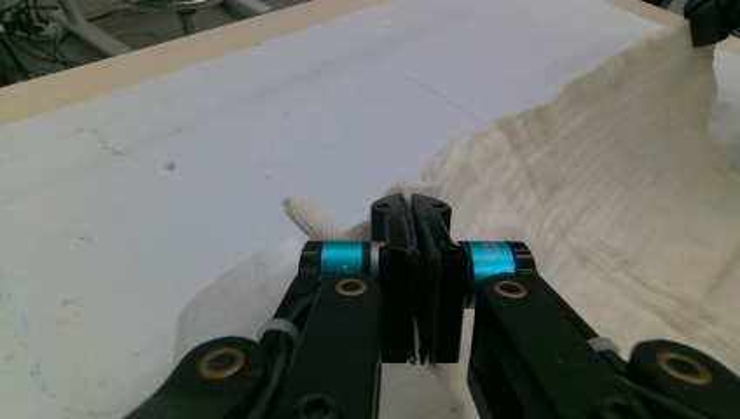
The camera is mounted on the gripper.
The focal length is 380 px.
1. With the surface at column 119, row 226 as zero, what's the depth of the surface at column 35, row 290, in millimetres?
-26 mm
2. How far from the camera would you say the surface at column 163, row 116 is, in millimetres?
251 mm
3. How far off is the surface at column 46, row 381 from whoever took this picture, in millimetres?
145 mm
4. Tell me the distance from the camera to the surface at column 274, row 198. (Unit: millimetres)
215 mm
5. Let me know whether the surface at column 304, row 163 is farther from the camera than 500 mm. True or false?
False
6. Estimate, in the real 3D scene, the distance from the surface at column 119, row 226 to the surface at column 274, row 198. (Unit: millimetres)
80 mm
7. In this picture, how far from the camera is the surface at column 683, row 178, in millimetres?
257 mm
